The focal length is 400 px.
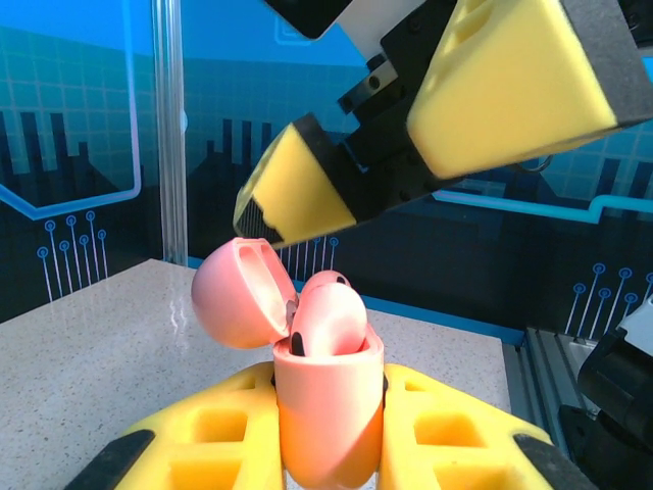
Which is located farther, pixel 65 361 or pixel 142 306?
pixel 142 306

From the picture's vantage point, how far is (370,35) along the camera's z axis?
168 millimetres

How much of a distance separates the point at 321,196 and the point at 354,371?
5.01 inches

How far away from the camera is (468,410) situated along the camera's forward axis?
68 millimetres

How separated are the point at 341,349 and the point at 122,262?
0.81 m

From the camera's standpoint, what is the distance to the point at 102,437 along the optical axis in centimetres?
39.6

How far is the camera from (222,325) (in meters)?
0.07

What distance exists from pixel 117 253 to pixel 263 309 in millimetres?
790

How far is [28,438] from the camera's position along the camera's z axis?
1.273ft

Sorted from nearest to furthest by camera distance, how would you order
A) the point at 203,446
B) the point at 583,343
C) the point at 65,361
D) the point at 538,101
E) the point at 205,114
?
the point at 203,446
the point at 538,101
the point at 65,361
the point at 583,343
the point at 205,114

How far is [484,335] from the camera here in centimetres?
64.9

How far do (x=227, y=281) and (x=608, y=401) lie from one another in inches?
16.04

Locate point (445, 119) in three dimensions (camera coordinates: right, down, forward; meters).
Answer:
(0.024, -0.025, 0.081)

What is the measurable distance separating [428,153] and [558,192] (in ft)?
2.09

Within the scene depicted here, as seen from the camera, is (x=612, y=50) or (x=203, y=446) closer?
(x=203, y=446)

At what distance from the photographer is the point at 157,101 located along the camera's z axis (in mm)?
775

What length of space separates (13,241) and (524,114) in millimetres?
701

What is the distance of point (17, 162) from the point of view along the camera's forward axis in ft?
1.84

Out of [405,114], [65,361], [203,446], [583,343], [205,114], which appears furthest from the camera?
[205,114]

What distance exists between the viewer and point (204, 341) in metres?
0.57

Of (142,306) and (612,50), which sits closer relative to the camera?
(612,50)

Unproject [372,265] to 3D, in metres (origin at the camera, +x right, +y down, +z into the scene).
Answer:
(0.088, 0.041, 0.755)

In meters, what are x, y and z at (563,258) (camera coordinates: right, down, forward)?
(0.385, 0.023, 0.639)
